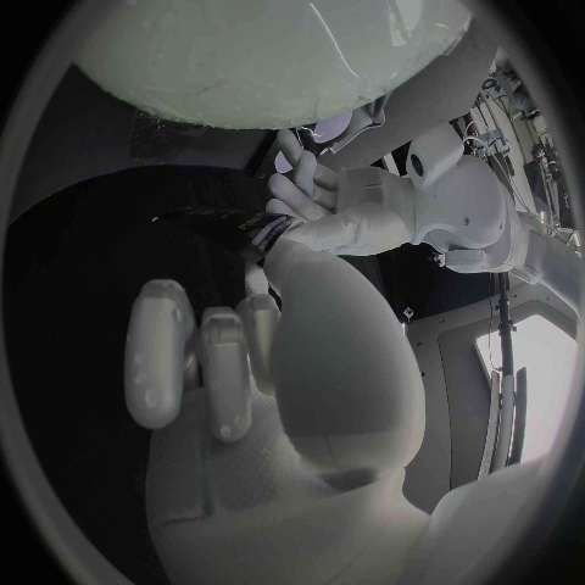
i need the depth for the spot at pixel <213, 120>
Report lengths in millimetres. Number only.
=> 42
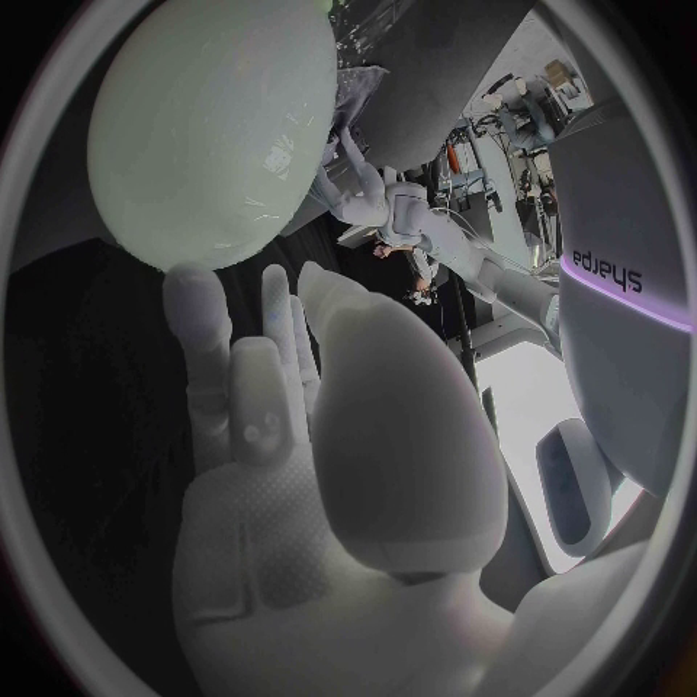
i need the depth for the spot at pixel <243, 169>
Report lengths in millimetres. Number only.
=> 64
